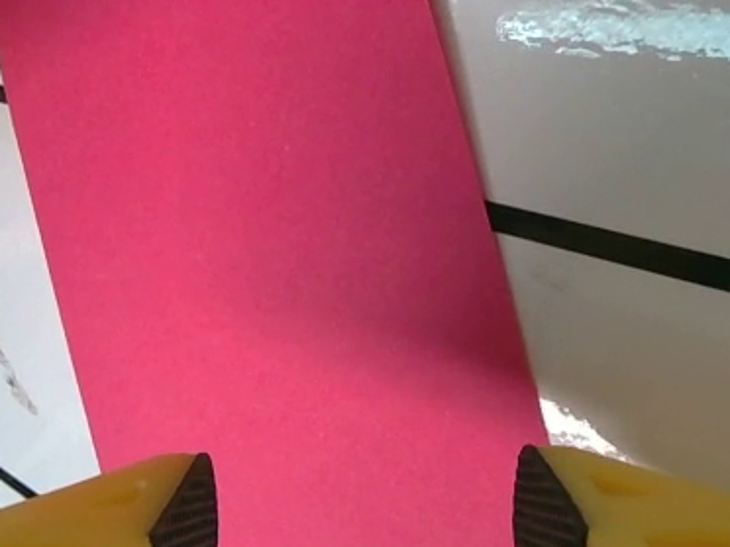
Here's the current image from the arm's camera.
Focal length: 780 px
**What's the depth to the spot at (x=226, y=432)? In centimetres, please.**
About 14.7 cm from the camera.

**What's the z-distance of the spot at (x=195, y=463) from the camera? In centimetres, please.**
Somewhere near 8.8 cm.

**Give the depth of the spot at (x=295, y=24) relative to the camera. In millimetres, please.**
About 115 mm.

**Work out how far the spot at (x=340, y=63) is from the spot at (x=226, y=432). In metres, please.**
Straight line: 0.073 m.

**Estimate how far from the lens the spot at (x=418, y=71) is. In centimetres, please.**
10.5 cm or so.

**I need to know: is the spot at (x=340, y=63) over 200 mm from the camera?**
no

